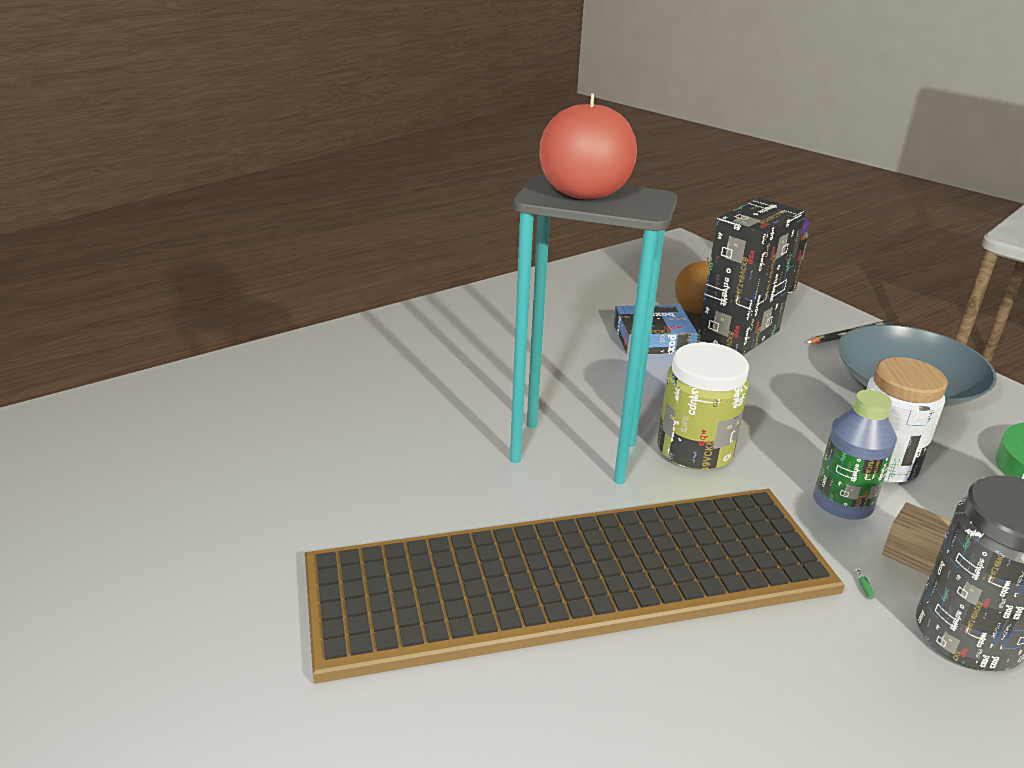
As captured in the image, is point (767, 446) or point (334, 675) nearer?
point (334, 675)

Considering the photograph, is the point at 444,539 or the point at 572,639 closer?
the point at 572,639

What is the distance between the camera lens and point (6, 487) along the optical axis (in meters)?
0.811

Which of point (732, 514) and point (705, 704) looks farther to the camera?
point (732, 514)

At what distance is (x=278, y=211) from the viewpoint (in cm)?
315.6

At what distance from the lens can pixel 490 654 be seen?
66.5cm

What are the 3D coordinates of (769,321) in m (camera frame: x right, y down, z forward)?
(0.323, -0.078, 1.094)

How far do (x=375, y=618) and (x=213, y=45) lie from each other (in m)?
3.046

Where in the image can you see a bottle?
(856,458)

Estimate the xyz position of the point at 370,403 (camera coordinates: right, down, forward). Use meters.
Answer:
(-0.155, 0.021, 0.954)

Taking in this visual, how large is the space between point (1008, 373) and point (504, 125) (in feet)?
8.619

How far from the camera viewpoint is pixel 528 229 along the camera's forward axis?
0.740m

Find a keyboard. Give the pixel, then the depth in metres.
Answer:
(554, 581), 0.710 metres

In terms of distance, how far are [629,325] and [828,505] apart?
34.8 centimetres

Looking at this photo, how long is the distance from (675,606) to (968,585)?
0.214m

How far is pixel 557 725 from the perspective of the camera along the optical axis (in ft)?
2.013

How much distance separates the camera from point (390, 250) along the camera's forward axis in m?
2.894

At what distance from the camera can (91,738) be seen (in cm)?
59.2

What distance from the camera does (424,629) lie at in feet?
2.184
